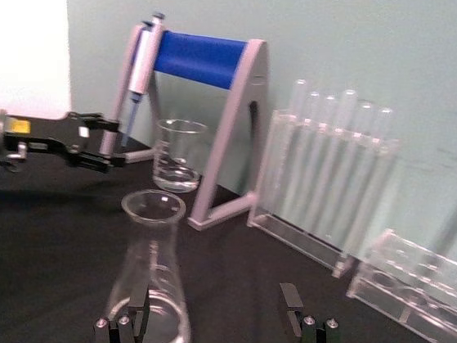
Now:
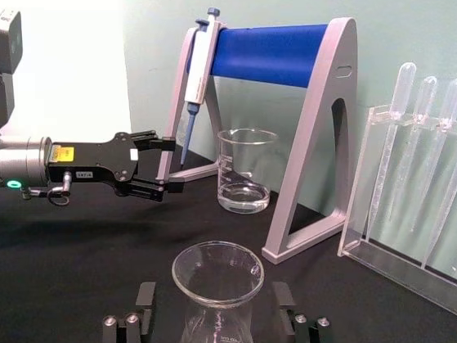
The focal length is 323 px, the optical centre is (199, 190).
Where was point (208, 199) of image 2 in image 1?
[144, 179]
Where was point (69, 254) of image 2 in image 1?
[16, 218]
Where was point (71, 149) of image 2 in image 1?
[27, 122]
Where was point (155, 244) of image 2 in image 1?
[97, 213]
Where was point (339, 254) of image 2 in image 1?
[249, 225]
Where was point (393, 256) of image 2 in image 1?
[289, 227]
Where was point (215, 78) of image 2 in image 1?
[157, 73]
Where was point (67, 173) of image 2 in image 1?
[22, 143]
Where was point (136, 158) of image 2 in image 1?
[85, 135]
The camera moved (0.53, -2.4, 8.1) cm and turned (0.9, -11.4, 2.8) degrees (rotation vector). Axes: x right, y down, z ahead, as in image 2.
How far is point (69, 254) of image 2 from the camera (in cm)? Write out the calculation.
In image 1: (16, 218)
Lens distortion: small
Without the rotation = (16, 218) rotated by (-0.9, 11.4, -2.8) degrees = (94, 227)
Disparity in y = 227 − 254 = -27 px
Pixels from centre = 227 − 190 = 37 px
Depth = (focal length × move down − pixels from centre × move ahead) ÷ disparity = (323 × (-2.4) − 37 × 8.1) ÷ (-27) = (-775.2 − 299.7) ÷ (-27) = -1074.9 ÷ (-27) = 39.8 cm
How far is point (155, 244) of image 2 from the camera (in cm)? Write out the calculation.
In image 1: (97, 213)
Lens distortion: small
Without the rotation = (97, 213) rotated by (-0.9, 11.4, -2.8) degrees = (166, 220)
Disparity in y = 220 − 244 = -24 px
Pixels from centre = 220 − 190 = 30 px
Depth = (focal length × move down − pixels from centre × move ahead) ÷ disparity = (323 × (-2.4) − 30 × 8.1) ÷ (-24) = (-775.2 − 243) ÷ (-24) = -1018.2 ÷ (-24) = 42.4 cm
